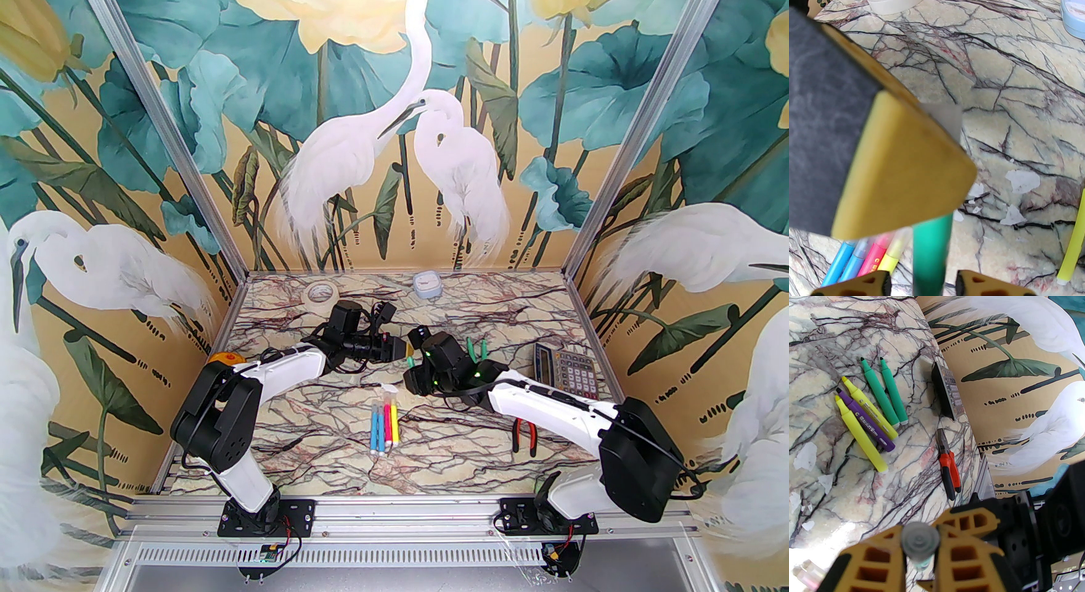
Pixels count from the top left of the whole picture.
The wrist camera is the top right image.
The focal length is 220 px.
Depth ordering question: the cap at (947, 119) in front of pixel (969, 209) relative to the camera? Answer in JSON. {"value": true}
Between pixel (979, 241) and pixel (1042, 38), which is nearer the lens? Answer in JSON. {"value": "pixel (979, 241)"}
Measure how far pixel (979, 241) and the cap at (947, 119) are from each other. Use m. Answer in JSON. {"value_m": 0.162}
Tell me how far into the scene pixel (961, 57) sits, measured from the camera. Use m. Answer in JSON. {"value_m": 0.274}
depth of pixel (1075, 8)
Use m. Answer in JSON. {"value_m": 0.236}
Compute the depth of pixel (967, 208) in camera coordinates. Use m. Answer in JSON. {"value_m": 0.208}
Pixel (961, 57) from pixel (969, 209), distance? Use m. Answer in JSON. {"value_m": 0.192}
